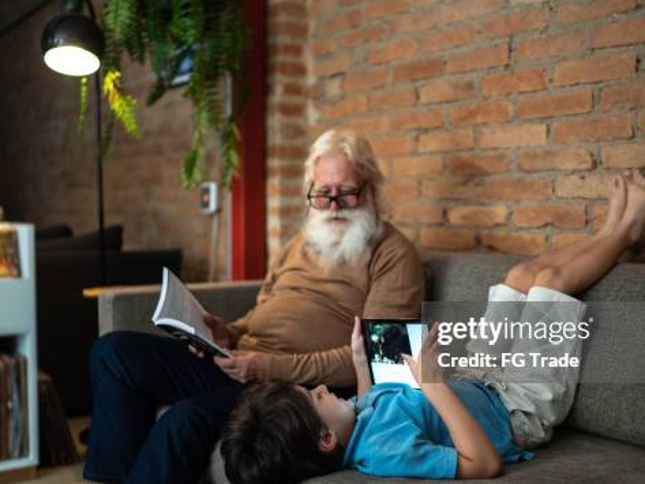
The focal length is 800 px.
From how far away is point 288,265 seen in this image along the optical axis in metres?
2.43

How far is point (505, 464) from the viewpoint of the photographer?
158cm

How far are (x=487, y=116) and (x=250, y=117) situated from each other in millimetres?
1115

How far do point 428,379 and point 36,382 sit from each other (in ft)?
5.24

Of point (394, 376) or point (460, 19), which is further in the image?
point (460, 19)

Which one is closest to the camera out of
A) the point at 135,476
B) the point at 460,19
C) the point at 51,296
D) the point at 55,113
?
the point at 135,476

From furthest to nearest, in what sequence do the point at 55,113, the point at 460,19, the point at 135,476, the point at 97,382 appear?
the point at 55,113, the point at 460,19, the point at 97,382, the point at 135,476

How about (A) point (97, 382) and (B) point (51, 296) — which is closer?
(A) point (97, 382)

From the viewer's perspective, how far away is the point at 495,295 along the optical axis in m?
1.98

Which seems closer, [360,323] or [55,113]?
[360,323]

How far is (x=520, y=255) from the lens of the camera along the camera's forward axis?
90.8 inches

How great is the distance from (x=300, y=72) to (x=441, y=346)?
66.9 inches

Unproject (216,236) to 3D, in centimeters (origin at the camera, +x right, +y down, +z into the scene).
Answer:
(-46, -2, 348)

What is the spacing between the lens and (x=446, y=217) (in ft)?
8.78

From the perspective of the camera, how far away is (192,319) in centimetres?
213

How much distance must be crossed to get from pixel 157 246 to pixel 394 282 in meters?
2.22

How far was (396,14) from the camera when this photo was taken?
285 centimetres

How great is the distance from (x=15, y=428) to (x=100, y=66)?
125 centimetres

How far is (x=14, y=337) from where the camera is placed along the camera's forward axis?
2.78 metres

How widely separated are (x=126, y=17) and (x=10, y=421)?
56.2 inches

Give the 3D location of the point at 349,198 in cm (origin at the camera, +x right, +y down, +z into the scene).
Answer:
(8, -12, 227)

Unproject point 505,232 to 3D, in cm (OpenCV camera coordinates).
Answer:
(57, -3, 246)

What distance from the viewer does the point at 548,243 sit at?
7.63ft
